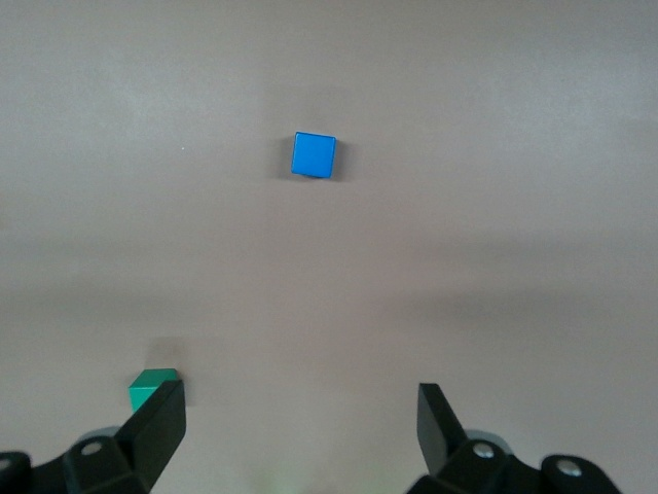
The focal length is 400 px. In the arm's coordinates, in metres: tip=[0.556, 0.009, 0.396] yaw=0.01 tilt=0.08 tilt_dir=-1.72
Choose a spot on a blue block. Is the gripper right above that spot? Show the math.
Blue block: pixel (314, 149)
Spot straight below the gripper: (324, 234)
Offset right in the image ≈ -0.011 m
Offset up in the image ≈ 0.113 m
Image right, in the arm's axes = (cos(yaw), sin(yaw)) = (cos(0.01), sin(0.01)) = (1.000, 0.010)
Image up, in the arm's axes = (-sin(yaw), cos(yaw)) = (-0.010, 1.000)
Move = offset right × image right + offset up × image up = -0.011 × (1.000, 0.010) + 0.113 × (-0.010, 1.000) = (-0.012, 0.113) m
Goal = tip + move = (0.556, 0.009) + (-0.012, 0.113) = (0.544, 0.122) m
Length of the move = √((-0.012)² + 0.113²) = 0.114 m
Lined up (within 0.02 m)? 0.114 ≥ 0.02, so no
